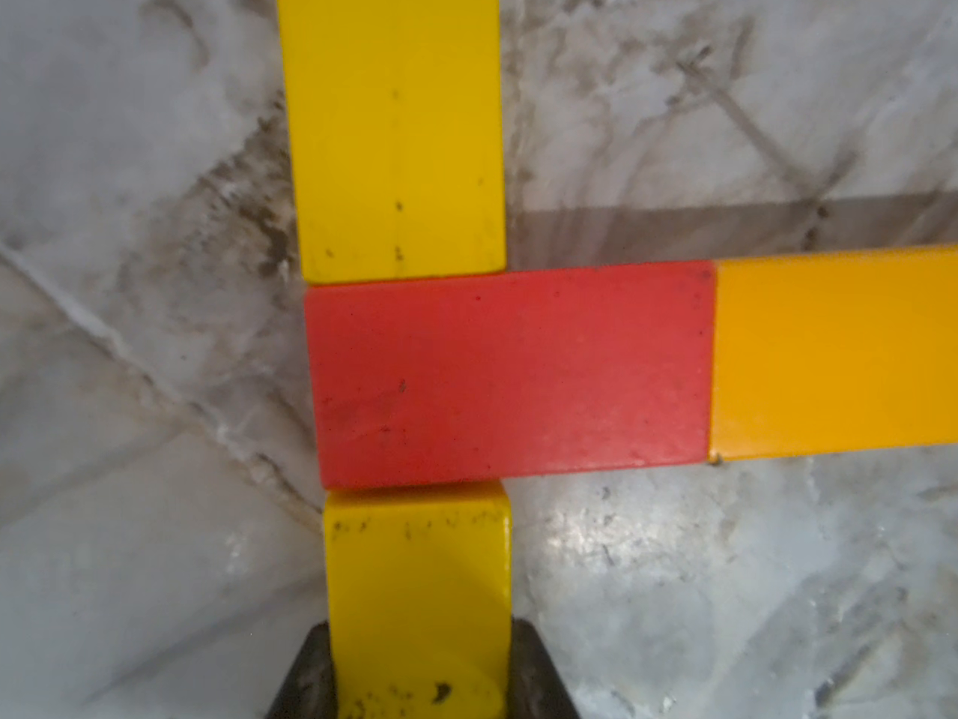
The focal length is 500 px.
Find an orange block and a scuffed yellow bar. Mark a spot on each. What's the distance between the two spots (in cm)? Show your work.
Orange block: pixel (906, 351), depth ≈ 7.7 cm
Scuffed yellow bar: pixel (419, 579), depth ≈ 8.0 cm
Offset in the image plane ≈ 8.2 cm
Depth offset = 8.0 − 7.7 = 0.3 cm
Total distance = √(offset in the image plane² + depth offset²) = √(8.2² + 0.3²) = 8.2 cm
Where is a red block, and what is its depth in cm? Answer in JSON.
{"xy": [509, 373], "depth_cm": 7.6}
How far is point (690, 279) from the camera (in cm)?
7.5
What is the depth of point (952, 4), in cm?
8.4
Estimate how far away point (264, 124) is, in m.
0.083
